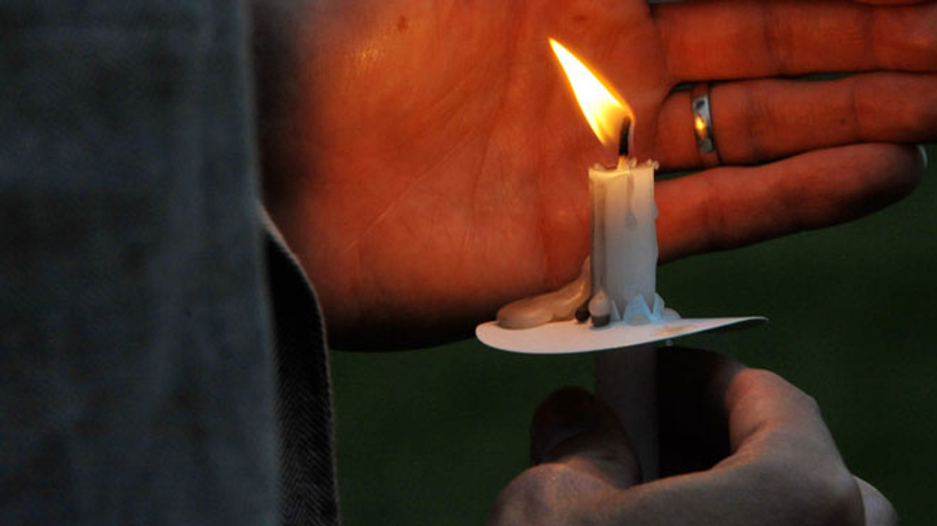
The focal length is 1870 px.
The camera's distance to the silver ring seen at (704, 125) comes out to 491 millimetres.
Of the spot at pixel (177, 56) and the lit candle seen at (622, 262), the one nearer the lens is the spot at pixel (177, 56).
For the spot at pixel (49, 34) versus the paper collar on candle seen at (600, 336), the deeper object is the paper collar on candle seen at (600, 336).
distance from the paper collar on candle seen at (600, 336) to the silver ring seen at (704, 125) is roughly 129 millimetres
